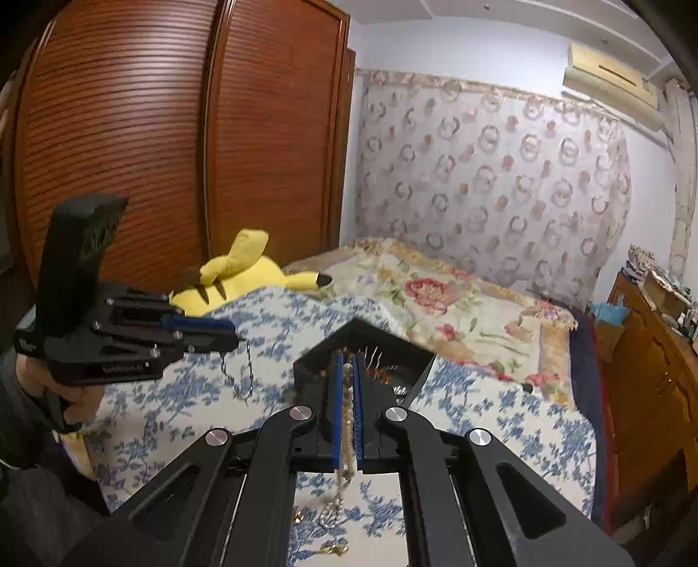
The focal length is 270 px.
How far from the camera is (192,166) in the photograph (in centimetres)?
74.5

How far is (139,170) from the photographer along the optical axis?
1.923ft

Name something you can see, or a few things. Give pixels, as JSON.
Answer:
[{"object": "pearl necklace", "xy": [347, 418]}, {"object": "thin chain", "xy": [244, 374]}]

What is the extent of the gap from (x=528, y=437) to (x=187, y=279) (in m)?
0.806

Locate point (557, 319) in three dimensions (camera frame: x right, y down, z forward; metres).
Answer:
(1.025, 0.123, 1.014)

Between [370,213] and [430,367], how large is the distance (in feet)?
7.114

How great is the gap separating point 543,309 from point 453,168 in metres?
1.258

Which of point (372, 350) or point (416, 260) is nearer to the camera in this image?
point (372, 350)

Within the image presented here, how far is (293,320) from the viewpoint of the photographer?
0.462 meters

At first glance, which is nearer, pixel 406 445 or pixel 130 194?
pixel 406 445

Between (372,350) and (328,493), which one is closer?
(328,493)

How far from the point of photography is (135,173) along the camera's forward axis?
576 millimetres

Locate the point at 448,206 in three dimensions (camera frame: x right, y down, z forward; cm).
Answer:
(78.7, -68.4, 192.6)

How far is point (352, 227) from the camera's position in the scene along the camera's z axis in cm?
247.3

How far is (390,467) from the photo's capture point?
0.218 ft

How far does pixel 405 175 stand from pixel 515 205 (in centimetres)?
91.2

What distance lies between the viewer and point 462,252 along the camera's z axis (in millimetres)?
2000

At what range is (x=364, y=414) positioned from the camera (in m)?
0.080
